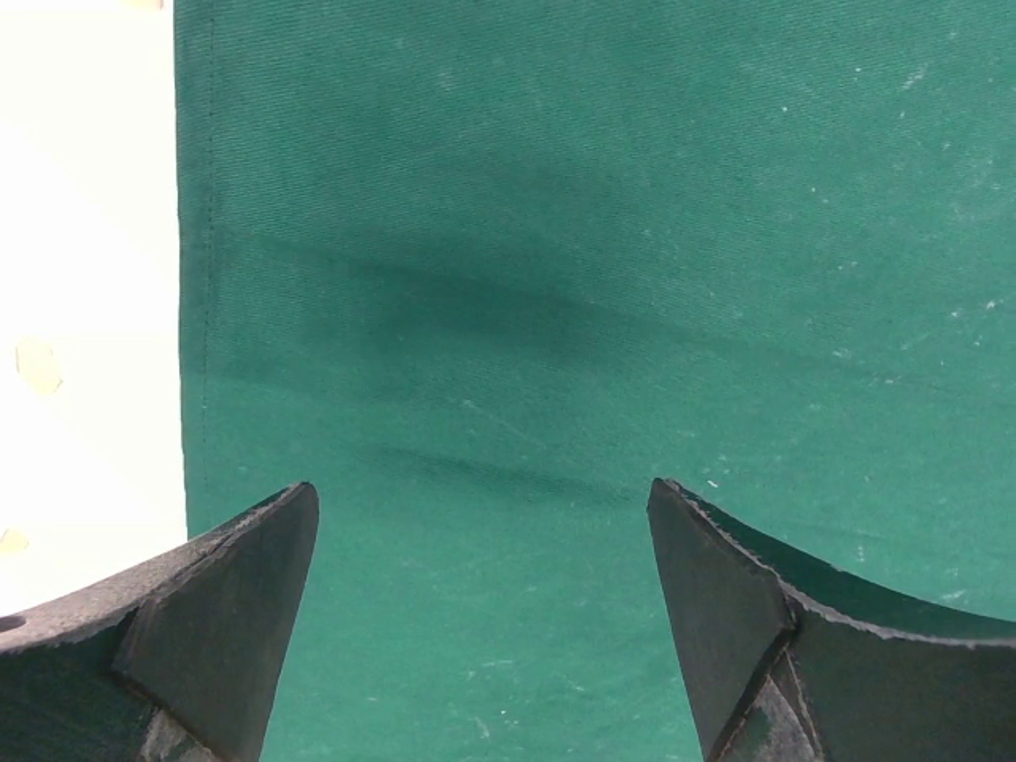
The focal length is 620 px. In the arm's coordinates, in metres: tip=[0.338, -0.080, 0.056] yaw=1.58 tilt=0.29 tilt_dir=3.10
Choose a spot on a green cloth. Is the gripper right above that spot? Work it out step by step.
Green cloth: at (531, 257)
Spot straight below the gripper: (486, 399)
Offset right in the picture ≈ 0.011 m
Offset up in the picture ≈ 0.043 m
Picture right, in the arm's axes = (cos(yaw), sin(yaw)) = (cos(1.58), sin(1.58)) = (-0.009, 1.000)
Picture up, in the arm's axes = (-sin(yaw), cos(yaw)) = (-1.000, -0.009)
Move = offset right × picture right + offset up × picture up = 0.011 × (-0.009, 1.000) + 0.043 × (-1.000, -0.009) = (-0.043, 0.011) m
New position = tip + move = (0.338, -0.080) + (-0.043, 0.011) = (0.295, -0.069) m
Distance to move = √((-0.043)² + 0.011²) = 0.044 m
Lined up (within 0.02 m)? 0.044 ≥ 0.02, so no
